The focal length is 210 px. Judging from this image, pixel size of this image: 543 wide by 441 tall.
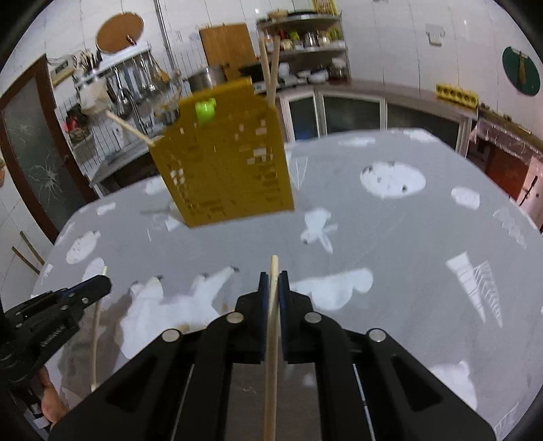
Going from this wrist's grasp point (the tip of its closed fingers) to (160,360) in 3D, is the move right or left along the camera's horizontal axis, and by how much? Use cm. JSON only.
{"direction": "left", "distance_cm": 3.8}

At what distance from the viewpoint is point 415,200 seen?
22.9cm

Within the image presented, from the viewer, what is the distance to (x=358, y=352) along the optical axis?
0.062 metres

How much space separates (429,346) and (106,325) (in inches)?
13.21

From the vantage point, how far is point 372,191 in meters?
0.257

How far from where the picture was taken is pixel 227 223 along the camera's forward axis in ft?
0.882

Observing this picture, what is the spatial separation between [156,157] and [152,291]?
15.6 cm

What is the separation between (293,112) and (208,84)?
0.589 meters

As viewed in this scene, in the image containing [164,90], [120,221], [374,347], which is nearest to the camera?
[374,347]

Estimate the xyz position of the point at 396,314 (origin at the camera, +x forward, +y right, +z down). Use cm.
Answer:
(13.9, 10.3, 7.6)

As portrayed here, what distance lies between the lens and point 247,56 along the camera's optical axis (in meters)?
1.336

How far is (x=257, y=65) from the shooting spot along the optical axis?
1101 millimetres

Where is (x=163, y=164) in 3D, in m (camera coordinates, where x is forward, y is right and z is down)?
(0.214, -0.127, -0.068)

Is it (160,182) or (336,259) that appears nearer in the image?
(336,259)

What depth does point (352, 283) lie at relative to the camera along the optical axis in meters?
0.173

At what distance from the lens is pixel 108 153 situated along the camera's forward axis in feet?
3.612

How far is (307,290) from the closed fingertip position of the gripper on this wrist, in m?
0.062

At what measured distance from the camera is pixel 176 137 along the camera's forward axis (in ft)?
0.636

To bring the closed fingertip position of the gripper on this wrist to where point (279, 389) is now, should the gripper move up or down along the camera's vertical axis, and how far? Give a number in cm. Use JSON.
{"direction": "down", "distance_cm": 8.5}

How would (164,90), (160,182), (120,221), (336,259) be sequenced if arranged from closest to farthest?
(336,259)
(120,221)
(160,182)
(164,90)

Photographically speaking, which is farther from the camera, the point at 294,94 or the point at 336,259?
the point at 294,94

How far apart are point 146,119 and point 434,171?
157.7cm

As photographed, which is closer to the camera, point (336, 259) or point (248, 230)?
point (336, 259)

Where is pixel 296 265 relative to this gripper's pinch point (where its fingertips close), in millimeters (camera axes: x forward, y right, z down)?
(71, 22, 4)

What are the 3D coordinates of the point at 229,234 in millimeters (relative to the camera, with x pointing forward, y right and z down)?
(252, -52, 14)

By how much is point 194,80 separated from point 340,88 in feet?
3.002

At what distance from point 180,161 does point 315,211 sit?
0.170m
